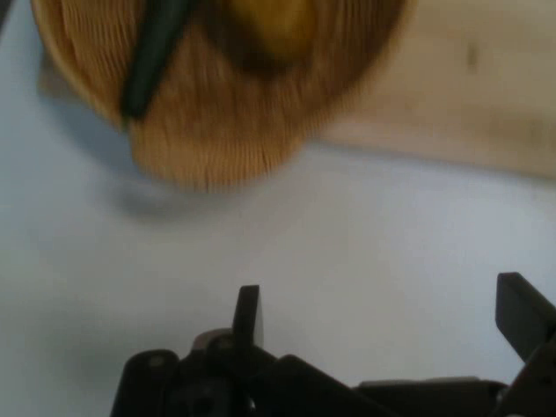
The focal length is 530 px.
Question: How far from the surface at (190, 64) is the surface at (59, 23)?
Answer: 97 mm

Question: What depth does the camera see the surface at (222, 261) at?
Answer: 410 mm

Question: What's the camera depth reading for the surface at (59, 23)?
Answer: 364 mm

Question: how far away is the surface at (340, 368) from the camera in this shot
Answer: 398 mm

